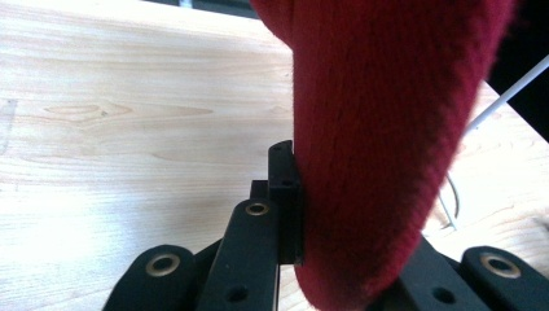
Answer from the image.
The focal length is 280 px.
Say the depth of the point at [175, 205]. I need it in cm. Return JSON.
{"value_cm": 20.6}
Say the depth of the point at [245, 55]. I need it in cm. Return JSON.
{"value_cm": 34.8}
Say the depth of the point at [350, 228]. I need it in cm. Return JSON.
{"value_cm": 6.4}
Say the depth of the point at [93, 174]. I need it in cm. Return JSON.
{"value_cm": 20.0}
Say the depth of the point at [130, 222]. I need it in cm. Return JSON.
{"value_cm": 18.8}
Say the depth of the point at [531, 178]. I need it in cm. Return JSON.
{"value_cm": 39.0}
